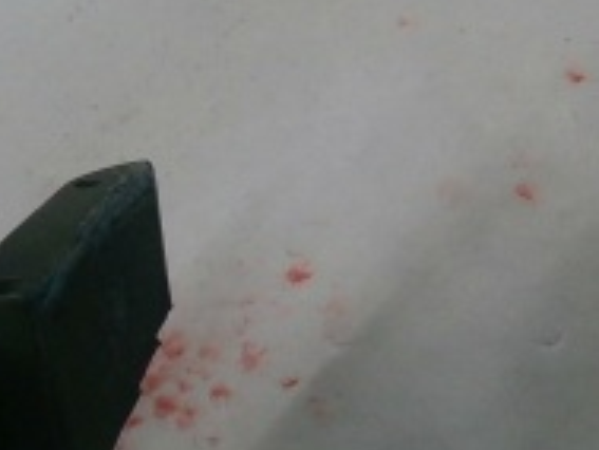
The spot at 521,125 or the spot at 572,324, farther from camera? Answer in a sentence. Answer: Of the spot at 521,125 and the spot at 572,324, the one farther from the camera is the spot at 521,125.
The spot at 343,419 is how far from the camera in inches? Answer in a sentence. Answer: From the viewpoint of this photo, the spot at 343,419 is 4.6 inches away.
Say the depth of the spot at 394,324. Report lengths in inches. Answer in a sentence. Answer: The spot at 394,324 appears at a camera distance of 4.8 inches.
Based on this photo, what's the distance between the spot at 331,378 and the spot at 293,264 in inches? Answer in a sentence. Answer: The straight-line distance between the spot at 331,378 and the spot at 293,264 is 1.0 inches.
